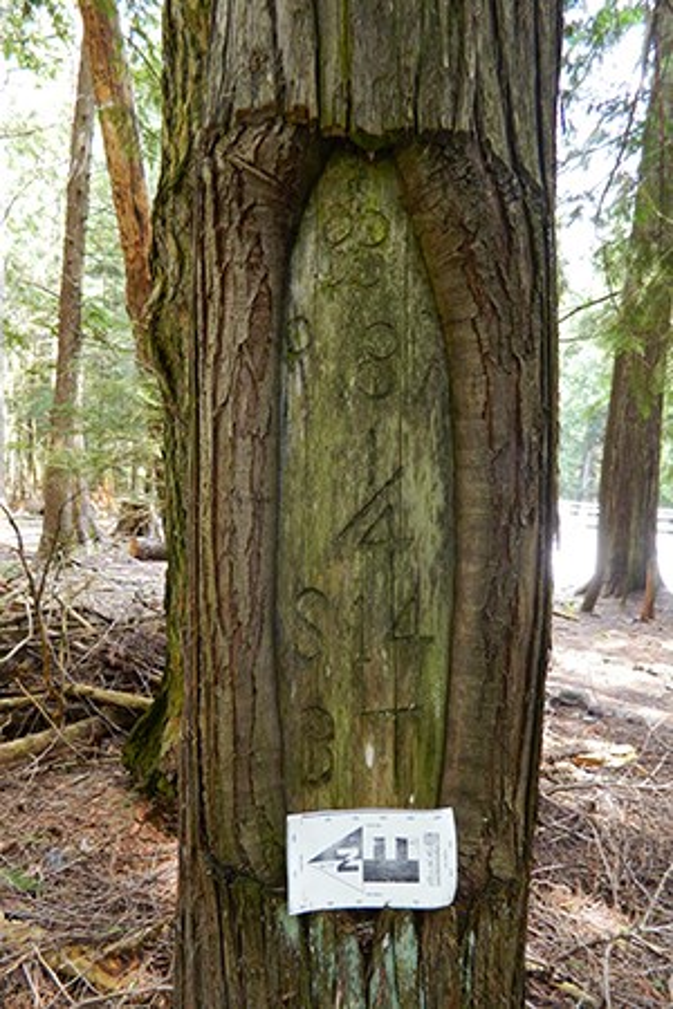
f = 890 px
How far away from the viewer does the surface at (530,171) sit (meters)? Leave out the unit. 0.953
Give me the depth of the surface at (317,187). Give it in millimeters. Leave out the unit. 945
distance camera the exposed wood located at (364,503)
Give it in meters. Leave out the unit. 0.966
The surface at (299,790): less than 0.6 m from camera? No.
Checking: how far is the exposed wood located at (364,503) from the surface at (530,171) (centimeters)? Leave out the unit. 39.6
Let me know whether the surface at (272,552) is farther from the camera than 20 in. Yes.
